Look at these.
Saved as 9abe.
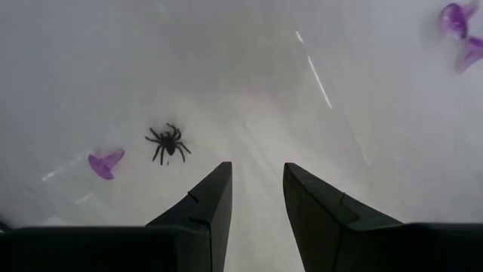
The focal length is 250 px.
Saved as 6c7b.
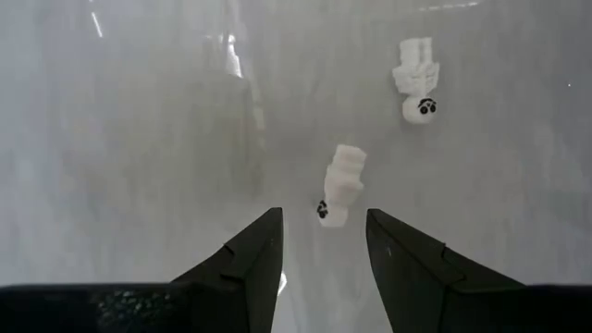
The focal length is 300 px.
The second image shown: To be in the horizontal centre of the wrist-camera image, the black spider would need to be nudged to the left.
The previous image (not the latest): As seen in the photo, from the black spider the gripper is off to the right.
